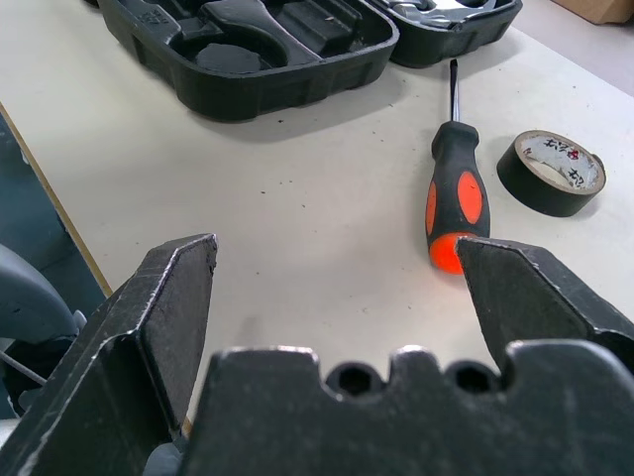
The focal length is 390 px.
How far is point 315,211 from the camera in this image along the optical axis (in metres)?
0.17

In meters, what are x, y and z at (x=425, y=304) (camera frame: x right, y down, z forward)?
(0.044, 0.026, 0.150)

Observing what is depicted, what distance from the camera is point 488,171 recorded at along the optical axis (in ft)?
0.69

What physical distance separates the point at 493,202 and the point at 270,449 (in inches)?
7.23

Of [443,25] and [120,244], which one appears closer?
[120,244]

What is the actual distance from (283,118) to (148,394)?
0.17 m

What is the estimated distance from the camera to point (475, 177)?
0.18m

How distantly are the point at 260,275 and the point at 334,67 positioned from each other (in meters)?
0.12

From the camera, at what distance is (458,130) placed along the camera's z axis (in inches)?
7.72

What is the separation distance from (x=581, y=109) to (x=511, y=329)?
0.27 metres

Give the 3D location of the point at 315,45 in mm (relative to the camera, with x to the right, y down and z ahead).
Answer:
(2, -117, 238)

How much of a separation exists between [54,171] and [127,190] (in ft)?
0.10

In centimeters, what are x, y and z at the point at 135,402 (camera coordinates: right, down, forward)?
(-2.8, 2.6, 6.1)

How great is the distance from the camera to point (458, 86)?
0.811ft

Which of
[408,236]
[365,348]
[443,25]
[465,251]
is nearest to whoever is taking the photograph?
[465,251]

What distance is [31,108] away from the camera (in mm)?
173

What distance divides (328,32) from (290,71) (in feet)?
0.27

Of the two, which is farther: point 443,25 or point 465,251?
point 443,25

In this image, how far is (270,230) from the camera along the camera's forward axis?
0.516ft

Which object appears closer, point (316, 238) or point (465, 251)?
point (465, 251)

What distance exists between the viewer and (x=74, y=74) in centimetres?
19.4

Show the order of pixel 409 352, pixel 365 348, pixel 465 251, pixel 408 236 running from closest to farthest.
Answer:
pixel 409 352 → pixel 465 251 → pixel 365 348 → pixel 408 236

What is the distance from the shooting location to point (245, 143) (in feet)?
0.62
